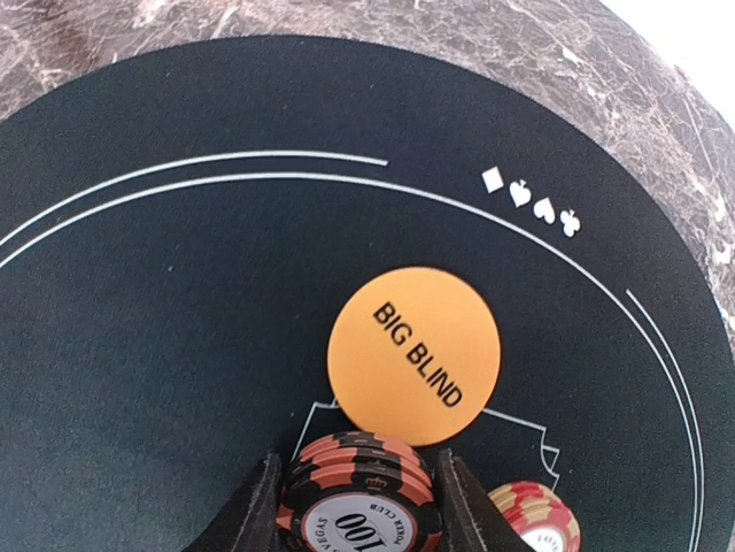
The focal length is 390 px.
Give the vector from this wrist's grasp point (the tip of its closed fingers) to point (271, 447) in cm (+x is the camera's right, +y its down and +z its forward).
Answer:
(-2.3, -0.6, 0.4)

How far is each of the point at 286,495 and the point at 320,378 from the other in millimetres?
32

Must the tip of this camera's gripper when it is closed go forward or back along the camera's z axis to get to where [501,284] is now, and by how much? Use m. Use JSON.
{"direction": "forward", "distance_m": 0.020}

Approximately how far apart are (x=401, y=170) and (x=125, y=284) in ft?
0.281

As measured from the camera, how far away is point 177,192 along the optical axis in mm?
102

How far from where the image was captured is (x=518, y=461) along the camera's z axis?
0.354 ft

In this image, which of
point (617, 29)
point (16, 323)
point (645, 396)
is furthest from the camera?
point (617, 29)

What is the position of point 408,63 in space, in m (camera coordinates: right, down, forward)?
(0.017, -0.072, 0.119)

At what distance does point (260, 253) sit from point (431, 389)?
2.32 inches

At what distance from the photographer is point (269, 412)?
9.9 centimetres

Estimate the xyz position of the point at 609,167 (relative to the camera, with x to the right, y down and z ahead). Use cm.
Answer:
(9.9, -4.3, 12.8)

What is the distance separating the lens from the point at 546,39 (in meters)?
0.136

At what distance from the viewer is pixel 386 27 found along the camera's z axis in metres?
0.122

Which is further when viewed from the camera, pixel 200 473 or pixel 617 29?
pixel 617 29

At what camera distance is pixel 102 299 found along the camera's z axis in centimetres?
9.4

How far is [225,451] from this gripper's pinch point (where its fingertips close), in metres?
0.036

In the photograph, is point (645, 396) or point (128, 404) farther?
point (645, 396)

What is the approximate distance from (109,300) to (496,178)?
0.400 ft

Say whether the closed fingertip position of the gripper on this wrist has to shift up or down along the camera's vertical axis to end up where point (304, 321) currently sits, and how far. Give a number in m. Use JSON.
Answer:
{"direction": "up", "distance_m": 0.040}

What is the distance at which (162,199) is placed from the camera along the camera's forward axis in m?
0.101

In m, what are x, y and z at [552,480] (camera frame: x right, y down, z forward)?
(0.066, 0.068, 0.109)

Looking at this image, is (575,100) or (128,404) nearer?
(128,404)

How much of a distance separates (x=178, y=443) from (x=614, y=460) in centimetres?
14.8

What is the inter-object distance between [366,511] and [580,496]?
3.43 inches

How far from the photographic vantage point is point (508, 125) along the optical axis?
0.122 meters

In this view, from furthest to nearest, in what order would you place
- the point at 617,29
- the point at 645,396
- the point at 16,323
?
the point at 617,29 → the point at 645,396 → the point at 16,323

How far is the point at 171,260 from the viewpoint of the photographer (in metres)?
0.099
